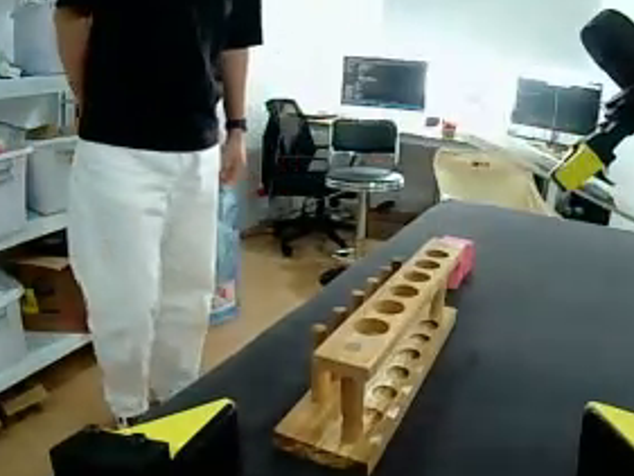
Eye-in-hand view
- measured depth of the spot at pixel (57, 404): 53.0in
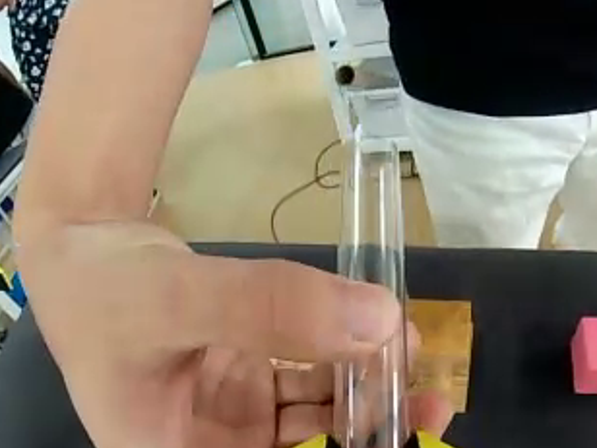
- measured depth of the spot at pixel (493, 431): 8.7in
